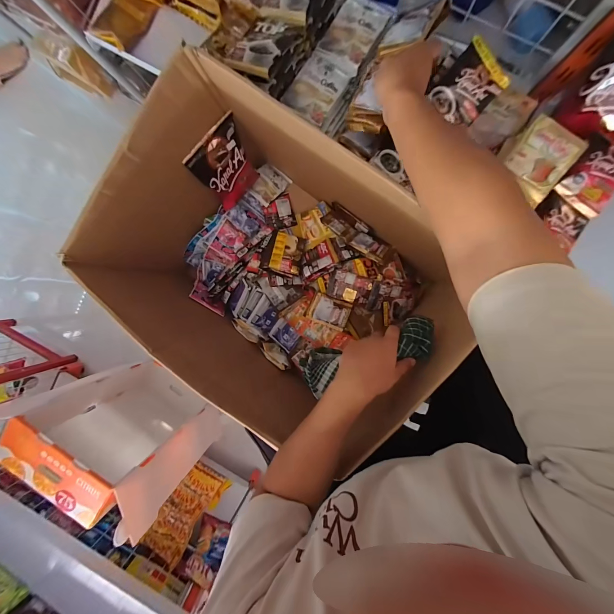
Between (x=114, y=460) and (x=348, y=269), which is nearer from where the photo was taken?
(x=348, y=269)

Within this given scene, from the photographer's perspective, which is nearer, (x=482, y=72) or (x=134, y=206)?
(x=482, y=72)

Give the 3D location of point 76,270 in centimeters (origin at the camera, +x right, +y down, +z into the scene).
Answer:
(-37.0, -5.9, 42.5)

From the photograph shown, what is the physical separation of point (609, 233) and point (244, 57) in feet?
3.28

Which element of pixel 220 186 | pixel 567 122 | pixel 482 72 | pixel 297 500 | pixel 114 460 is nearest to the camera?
pixel 297 500

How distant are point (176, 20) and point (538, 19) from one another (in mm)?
676

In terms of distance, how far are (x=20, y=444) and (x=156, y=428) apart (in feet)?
1.33

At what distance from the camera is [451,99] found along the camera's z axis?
399 millimetres

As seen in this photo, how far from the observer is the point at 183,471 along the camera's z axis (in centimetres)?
80.5

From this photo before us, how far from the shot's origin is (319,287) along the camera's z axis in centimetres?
67.3

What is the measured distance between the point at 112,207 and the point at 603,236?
47.35 inches

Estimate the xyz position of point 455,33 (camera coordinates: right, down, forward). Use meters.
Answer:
(0.273, -0.502, 0.486)

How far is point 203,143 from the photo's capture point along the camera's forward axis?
0.51 m

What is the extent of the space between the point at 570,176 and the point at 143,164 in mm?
687

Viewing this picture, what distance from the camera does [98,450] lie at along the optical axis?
2.979ft

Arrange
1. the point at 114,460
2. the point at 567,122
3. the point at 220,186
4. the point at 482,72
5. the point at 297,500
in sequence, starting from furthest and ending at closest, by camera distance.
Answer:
the point at 114,460 → the point at 220,186 → the point at 567,122 → the point at 482,72 → the point at 297,500

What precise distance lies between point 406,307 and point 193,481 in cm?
100.2

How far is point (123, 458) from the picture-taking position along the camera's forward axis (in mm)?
941

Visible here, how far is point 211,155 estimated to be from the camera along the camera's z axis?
534mm

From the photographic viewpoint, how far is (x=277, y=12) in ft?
1.32

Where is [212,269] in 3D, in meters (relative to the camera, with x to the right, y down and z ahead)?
(-0.251, -0.099, 0.705)

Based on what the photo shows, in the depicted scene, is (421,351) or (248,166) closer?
(421,351)

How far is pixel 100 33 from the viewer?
0.54 metres
